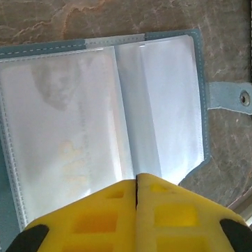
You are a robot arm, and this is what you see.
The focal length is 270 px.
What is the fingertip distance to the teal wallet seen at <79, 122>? Around 1.9 in to the teal wallet seen at <79, 122>.
